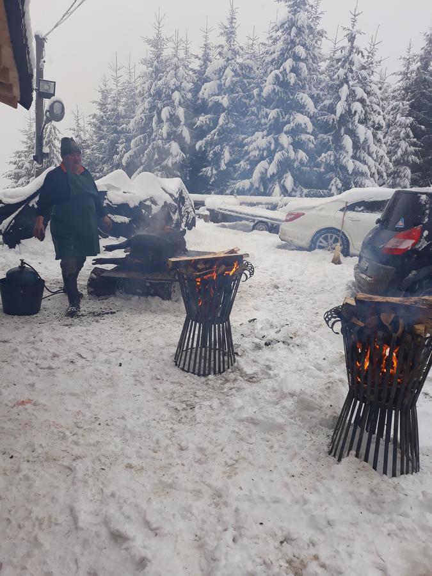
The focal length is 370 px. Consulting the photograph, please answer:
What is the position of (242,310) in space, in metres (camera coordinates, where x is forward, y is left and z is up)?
(5.99, -0.42, -0.36)

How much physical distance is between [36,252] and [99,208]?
3.53 meters

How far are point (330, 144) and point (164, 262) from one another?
19312mm

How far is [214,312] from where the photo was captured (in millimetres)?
3842

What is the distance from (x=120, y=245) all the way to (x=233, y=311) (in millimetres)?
2249

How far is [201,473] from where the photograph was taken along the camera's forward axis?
8.32ft

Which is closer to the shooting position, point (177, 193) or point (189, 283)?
point (189, 283)

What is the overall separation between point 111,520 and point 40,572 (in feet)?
1.29

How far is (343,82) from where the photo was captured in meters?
21.1

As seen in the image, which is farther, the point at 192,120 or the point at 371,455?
the point at 192,120

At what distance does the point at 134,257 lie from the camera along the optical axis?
245 inches

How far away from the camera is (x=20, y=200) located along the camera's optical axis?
8.11 meters

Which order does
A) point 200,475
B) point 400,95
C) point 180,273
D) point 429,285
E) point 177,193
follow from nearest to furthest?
point 200,475 → point 180,273 → point 429,285 → point 177,193 → point 400,95

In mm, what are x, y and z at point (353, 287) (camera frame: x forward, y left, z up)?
(6824, -2531, 6)

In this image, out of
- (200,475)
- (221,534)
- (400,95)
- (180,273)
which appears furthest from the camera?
(400,95)

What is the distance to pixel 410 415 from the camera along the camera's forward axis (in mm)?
2553

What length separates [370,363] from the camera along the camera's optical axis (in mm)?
2391

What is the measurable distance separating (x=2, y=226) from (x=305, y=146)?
1852 cm

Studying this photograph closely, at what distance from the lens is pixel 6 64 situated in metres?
3.78

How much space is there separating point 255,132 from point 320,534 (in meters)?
24.1

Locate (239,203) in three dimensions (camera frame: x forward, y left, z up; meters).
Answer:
(17.83, -1.11, 4.04)

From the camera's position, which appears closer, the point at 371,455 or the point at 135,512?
the point at 135,512

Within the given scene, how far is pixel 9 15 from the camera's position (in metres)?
2.96
